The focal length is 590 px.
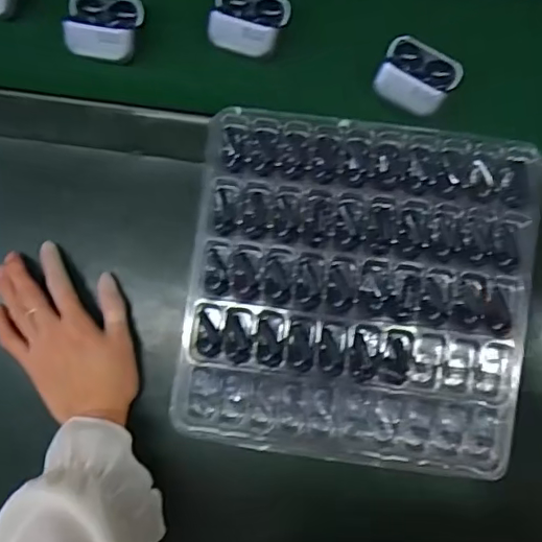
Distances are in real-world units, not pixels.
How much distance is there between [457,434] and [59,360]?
1.043 feet

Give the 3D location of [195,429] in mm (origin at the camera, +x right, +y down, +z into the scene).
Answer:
(-56, 119, 446)

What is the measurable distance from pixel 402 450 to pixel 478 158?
9.08 inches

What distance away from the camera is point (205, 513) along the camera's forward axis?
529 millimetres

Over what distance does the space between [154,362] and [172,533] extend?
0.148 metres

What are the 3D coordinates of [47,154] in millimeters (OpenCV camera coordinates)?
(-192, -101, 513)

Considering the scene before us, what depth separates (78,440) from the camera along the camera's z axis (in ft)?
1.429

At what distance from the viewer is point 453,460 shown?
0.447 m

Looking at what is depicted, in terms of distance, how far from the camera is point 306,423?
18.02 inches

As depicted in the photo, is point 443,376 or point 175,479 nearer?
point 443,376

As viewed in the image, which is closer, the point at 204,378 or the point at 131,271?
the point at 204,378

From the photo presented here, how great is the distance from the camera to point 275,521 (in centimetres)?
54.5

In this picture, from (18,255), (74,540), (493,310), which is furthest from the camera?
(18,255)

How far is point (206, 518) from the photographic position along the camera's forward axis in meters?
0.529

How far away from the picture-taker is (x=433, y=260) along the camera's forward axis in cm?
44.5

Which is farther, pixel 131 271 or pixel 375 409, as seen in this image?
pixel 131 271

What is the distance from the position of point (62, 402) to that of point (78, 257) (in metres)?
0.124

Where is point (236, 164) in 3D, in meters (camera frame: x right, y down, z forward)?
(-0.027, -0.082, 0.458)

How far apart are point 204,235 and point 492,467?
28.0cm

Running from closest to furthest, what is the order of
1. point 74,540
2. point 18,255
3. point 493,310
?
point 74,540, point 493,310, point 18,255

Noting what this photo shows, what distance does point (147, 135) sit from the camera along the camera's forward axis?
50.6 cm

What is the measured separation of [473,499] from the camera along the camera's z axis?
1.600ft

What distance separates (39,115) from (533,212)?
412 millimetres
